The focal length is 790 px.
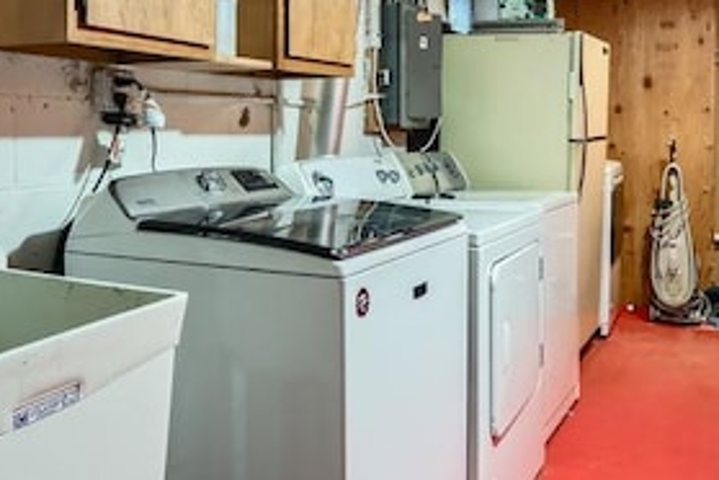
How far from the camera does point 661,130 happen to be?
551cm

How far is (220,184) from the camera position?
7.29 feet

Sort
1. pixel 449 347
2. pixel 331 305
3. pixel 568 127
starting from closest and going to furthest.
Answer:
pixel 331 305
pixel 449 347
pixel 568 127

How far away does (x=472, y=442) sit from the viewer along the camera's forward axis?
233 centimetres

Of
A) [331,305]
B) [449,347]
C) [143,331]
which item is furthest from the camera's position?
[449,347]

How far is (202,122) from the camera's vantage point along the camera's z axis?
8.02ft

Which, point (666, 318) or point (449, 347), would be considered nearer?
point (449, 347)

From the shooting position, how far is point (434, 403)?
6.75ft

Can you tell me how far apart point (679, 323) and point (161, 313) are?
4.51 metres

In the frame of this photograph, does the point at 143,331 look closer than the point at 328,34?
Yes

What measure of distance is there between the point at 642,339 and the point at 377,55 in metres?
2.53

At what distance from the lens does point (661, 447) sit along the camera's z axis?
3.21 metres

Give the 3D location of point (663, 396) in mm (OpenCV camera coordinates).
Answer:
(1416, 705, 3787)

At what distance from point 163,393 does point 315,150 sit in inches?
73.1

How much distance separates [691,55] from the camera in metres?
5.38

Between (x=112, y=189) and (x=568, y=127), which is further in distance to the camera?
(x=568, y=127)

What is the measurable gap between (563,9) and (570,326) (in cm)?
309

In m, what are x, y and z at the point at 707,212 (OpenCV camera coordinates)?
(2.42, -0.20, 5.46)

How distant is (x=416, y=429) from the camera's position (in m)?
1.97

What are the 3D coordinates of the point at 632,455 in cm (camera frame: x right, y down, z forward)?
(105, 80, 314)

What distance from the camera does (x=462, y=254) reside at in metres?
2.20

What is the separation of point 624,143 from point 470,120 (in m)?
2.22

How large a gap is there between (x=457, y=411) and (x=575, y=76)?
2.05m
